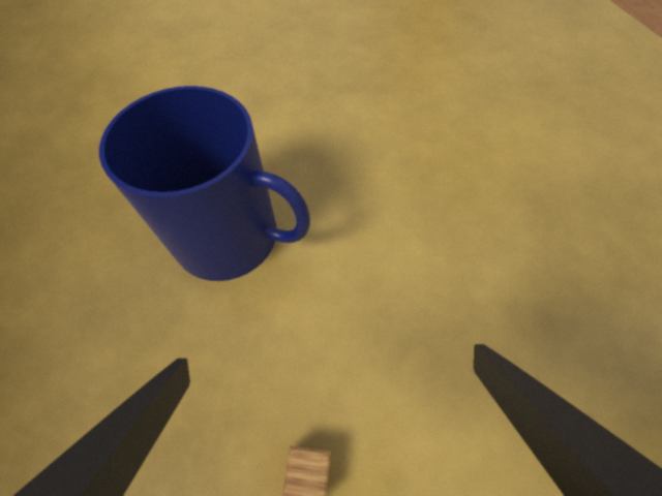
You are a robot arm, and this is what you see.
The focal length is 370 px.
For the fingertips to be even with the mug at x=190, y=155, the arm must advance 0.17 metres.
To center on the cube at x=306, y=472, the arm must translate left.
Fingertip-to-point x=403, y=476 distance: 0.15 metres.
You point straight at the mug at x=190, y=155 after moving 0.11 metres left and 0.08 metres up.
